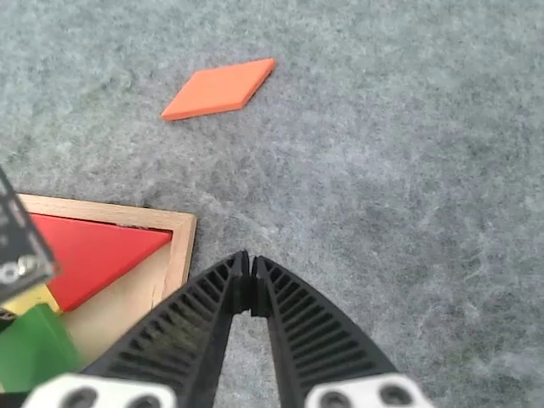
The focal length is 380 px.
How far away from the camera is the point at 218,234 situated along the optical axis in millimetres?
220

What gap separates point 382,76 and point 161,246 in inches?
6.47

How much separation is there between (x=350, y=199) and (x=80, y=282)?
0.155 meters

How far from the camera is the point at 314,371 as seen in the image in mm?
83

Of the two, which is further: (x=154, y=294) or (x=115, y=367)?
(x=154, y=294)

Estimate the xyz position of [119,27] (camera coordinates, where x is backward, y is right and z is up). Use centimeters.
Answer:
(-25.4, -9.7, 11.4)

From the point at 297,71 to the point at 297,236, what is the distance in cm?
10.2

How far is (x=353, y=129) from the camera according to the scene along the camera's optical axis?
228 mm

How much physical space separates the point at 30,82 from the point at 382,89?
22.2 cm

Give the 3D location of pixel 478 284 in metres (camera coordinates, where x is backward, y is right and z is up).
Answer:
(-0.204, 0.111, -0.044)

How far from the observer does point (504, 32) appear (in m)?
0.234

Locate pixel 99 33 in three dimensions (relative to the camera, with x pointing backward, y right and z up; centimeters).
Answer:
(-25.4, -11.1, 11.0)

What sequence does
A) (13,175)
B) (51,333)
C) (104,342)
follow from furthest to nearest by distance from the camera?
(13,175)
(104,342)
(51,333)

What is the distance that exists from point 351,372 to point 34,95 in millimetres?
256

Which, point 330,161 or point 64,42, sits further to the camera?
point 64,42

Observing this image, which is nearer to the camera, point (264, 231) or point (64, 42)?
point (264, 231)

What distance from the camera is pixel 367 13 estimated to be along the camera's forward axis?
24.4 centimetres

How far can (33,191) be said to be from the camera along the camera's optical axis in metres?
0.233

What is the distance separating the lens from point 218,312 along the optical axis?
4.06 inches

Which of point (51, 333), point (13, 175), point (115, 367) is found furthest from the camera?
point (13, 175)

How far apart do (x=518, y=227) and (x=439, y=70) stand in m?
0.101

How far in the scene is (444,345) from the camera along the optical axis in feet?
0.653

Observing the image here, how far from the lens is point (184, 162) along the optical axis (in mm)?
231
